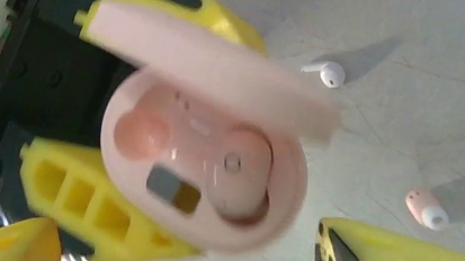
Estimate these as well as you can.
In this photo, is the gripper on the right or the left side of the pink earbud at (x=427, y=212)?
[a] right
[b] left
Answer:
b
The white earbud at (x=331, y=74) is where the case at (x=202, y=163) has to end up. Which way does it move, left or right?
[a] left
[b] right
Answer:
b
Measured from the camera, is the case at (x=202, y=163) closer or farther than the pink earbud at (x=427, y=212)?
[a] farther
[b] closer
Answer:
b
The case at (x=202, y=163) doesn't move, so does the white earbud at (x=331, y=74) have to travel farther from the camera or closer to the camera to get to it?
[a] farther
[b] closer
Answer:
b
